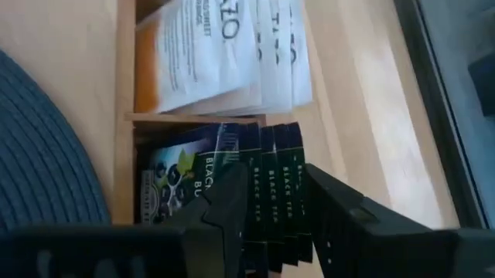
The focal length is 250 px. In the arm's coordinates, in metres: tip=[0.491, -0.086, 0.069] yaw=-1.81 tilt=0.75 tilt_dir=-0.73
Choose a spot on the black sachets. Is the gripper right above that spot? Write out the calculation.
Black sachets: at (279, 202)
Spot straight below the gripper: (264, 182)
Offset right in the picture ≈ 0.006 m
Offset up in the picture ≈ -0.009 m
Picture right, in the arm's axes = (cos(yaw), sin(yaw)) = (cos(-1.81), sin(-1.81)) = (-0.237, -0.972)
Picture up, in the arm's axes = (-sin(yaw), cos(yaw)) = (0.972, -0.237)
Move = offset right × picture right + offset up × picture up = 0.006 × (-0.237, -0.972) + (-0.009) × (0.972, -0.237) = (-0.010, -0.004) m
New position = tip + move = (0.491, -0.086) + (-0.010, -0.004) = (0.481, -0.090) m
Distance to move = √((-0.010)² + (-0.004)²) = 0.011 m
Lined up (within 0.02 m)? 0.011 < 0.02, so yes
